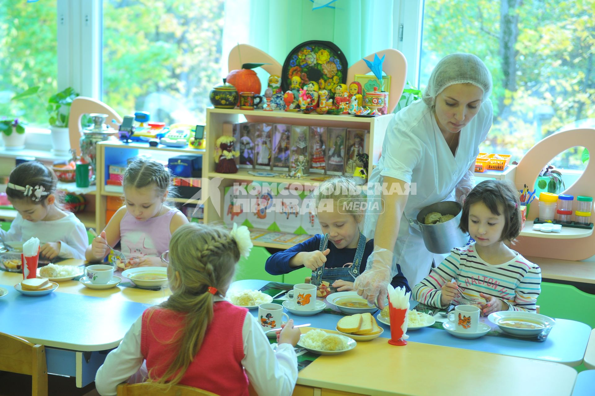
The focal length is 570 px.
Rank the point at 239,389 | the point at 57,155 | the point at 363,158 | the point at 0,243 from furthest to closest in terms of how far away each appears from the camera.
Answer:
the point at 57,155
the point at 363,158
the point at 0,243
the point at 239,389

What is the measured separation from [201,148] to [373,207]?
1.24 metres

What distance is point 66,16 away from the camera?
354 cm

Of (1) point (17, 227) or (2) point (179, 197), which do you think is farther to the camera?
(2) point (179, 197)

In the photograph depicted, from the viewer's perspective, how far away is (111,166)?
308 cm

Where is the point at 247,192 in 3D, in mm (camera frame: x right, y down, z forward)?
(-271, -30, 3105)

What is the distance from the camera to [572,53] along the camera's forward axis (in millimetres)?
2740

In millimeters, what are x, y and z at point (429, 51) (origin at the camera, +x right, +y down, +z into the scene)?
(684, -754, 2947)

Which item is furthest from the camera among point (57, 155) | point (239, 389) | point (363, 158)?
point (57, 155)

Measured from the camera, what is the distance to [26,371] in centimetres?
136

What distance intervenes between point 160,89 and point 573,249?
97.7 inches

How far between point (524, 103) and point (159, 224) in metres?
1.87

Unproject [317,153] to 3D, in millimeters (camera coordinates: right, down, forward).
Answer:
(104, -226, 2910)

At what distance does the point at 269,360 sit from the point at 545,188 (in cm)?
204

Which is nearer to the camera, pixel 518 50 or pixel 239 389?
pixel 239 389

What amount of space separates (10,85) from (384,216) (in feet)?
10.2

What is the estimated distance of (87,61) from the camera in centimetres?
355

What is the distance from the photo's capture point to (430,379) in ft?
4.05

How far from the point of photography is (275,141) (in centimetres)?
298

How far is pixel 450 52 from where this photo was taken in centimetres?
290

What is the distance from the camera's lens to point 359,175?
269 cm

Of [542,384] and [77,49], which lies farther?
[77,49]

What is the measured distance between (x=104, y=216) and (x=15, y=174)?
2.99 feet
